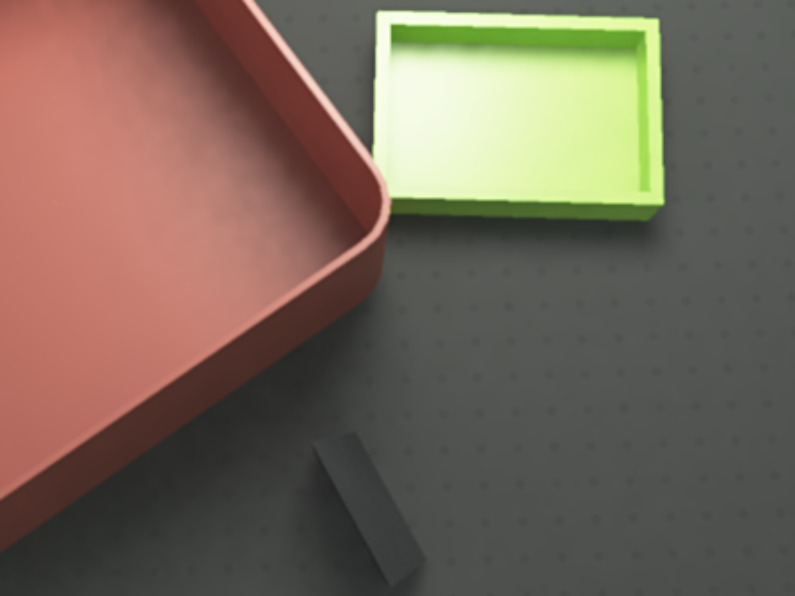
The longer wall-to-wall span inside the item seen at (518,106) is 11.9cm.
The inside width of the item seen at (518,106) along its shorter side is 7.9cm.
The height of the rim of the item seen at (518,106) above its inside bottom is 1.7cm.
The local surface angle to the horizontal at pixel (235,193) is 0°.
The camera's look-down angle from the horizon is 75°.
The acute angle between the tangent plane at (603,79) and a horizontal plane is 0°.
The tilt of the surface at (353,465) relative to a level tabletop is 67°.
